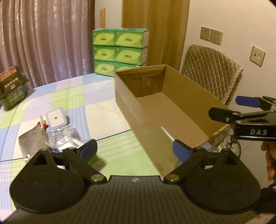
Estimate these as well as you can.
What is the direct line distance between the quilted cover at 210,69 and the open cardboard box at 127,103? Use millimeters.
622mm

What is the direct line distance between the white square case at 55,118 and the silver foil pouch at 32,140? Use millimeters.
115mm

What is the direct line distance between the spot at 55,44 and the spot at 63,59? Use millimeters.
208mm

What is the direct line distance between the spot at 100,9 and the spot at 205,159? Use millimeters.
1273mm

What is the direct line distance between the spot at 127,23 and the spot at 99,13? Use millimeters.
537mm

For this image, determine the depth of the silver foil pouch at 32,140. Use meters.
0.255m

